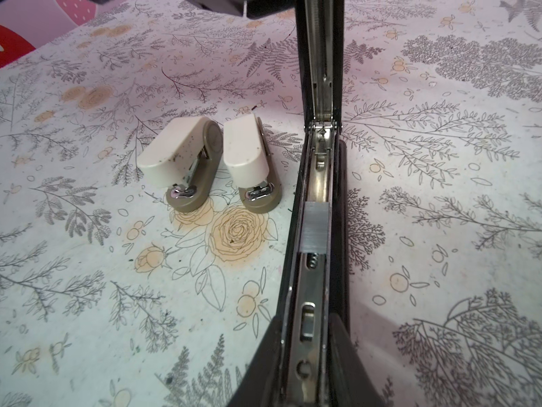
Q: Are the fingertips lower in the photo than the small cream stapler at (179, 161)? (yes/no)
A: Yes.
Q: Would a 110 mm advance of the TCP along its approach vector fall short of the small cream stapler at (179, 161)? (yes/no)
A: no
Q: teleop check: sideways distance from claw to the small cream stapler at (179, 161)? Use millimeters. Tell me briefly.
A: Roughly 75 mm left for the small cream stapler at (179, 161).
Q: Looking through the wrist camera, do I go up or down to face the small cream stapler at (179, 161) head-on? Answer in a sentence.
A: It's up.
